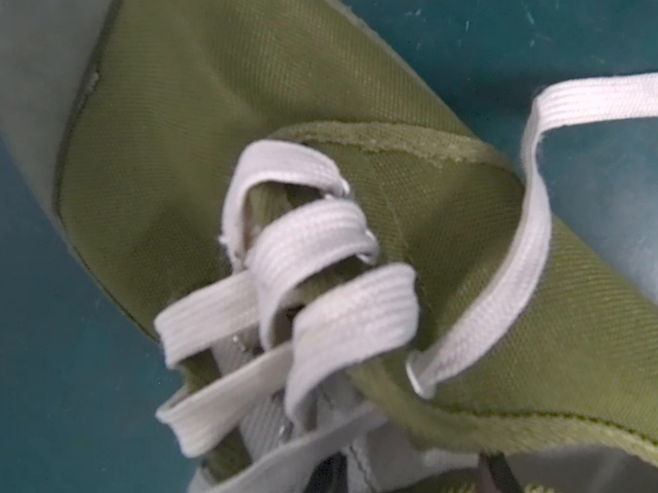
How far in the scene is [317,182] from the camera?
0.10m

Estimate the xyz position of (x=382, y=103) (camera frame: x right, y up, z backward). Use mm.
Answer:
(14, 33, -117)

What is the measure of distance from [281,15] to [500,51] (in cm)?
6.3

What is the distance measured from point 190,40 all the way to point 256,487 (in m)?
0.11

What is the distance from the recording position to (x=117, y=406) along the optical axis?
19.1 centimetres

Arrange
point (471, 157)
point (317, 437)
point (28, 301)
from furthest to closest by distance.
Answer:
point (28, 301)
point (471, 157)
point (317, 437)

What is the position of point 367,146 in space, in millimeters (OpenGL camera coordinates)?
(10, 23, -117)

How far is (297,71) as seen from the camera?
0.12 m

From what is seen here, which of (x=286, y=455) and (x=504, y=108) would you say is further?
(x=504, y=108)

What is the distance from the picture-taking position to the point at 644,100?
12.3 cm

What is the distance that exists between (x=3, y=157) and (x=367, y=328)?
0.519 feet

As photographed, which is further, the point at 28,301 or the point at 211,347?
the point at 28,301

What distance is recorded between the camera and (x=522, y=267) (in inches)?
3.84

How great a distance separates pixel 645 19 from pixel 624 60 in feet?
0.04

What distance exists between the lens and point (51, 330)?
0.19 m

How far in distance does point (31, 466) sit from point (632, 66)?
9.65 inches

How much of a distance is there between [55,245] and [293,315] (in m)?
0.13

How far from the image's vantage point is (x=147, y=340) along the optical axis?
0.18 meters

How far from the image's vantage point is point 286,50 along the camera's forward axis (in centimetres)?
12.7

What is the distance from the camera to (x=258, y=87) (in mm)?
129

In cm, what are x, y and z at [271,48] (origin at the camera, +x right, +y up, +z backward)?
(-1.4, 4.9, -12.9)

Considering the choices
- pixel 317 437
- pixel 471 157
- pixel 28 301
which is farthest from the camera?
pixel 28 301
